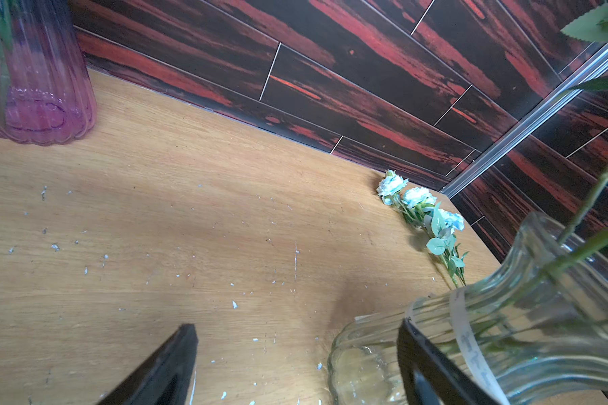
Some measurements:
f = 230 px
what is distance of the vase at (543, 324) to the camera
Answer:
It's 116 millimetres away.
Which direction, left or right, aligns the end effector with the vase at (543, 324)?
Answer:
Right, judging by the image.
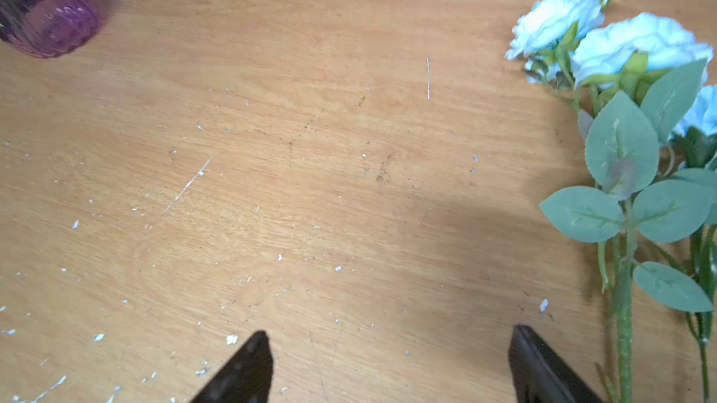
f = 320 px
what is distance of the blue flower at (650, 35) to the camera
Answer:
It's 220 millimetres away.
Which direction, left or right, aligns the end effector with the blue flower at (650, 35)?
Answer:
Right, judging by the image.
